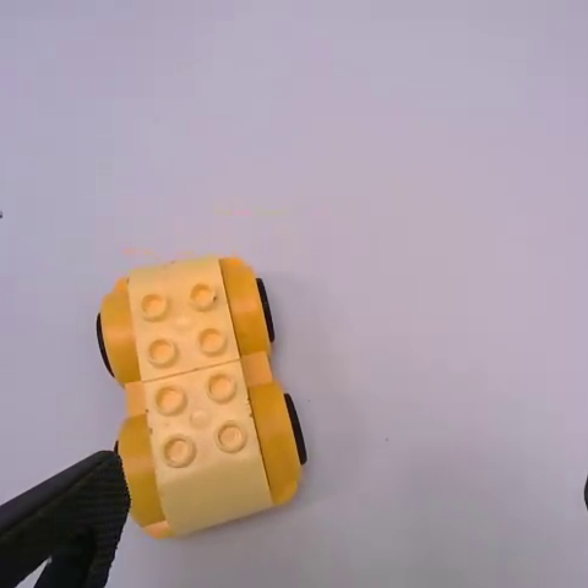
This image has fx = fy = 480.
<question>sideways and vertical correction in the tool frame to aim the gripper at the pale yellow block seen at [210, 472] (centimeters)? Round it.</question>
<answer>left 4 / down 4</answer>
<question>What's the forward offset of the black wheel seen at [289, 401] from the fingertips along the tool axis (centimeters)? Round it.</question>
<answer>7</answer>
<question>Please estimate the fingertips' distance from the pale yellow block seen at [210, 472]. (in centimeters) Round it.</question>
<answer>7</answer>
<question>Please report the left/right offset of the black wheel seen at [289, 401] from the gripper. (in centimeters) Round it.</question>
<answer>left 2</answer>
